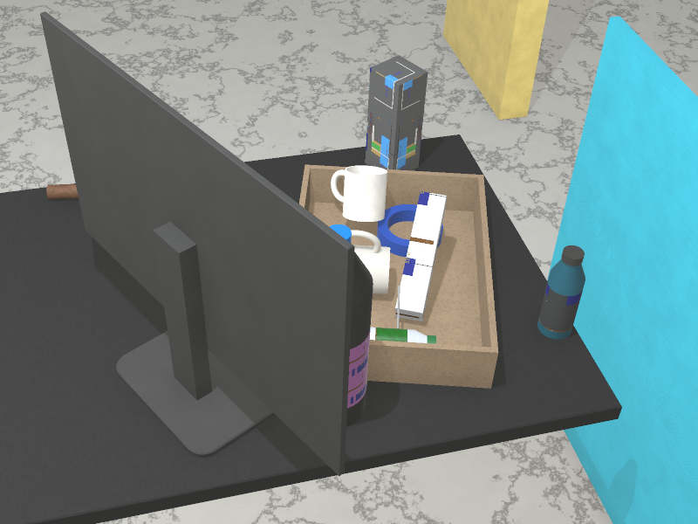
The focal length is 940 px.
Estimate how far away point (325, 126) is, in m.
3.082
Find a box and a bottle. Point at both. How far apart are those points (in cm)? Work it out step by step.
Box: pixel (420, 256), depth ≈ 141.3 cm
Bottle: pixel (563, 294), depth ≈ 133.8 cm
Difference across the image ≈ 20.5 cm
Depth difference = 141.3 − 133.8 = 7.5 cm
Total distance = √(difference across the image² + depth difference²) = √(20.5² + 7.5²) = 21.8 cm
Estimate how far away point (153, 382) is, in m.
1.300
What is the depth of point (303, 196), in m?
1.513
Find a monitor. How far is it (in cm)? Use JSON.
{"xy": [212, 265], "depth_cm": 110.7}
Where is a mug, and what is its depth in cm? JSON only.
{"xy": [362, 192], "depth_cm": 149.7}
